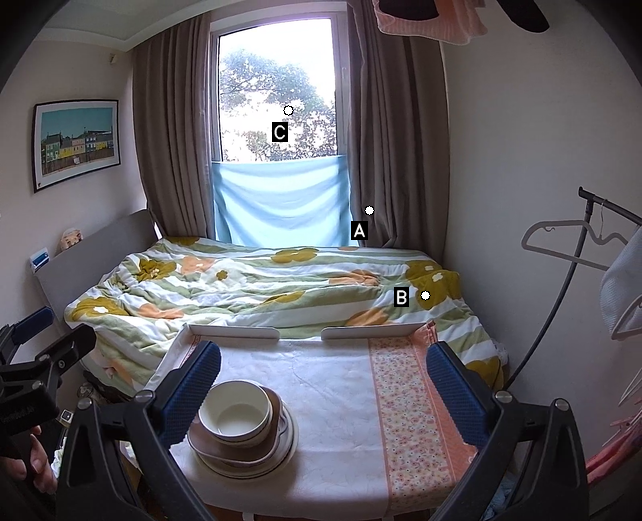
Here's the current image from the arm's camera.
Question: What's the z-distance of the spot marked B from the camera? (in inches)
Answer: Approximately 37.2 inches

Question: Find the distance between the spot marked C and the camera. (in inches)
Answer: Approximately 55.4 inches

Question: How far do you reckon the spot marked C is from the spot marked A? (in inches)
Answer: Approximately 35.2 inches

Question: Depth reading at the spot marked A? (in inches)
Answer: Approximately 60.8 inches

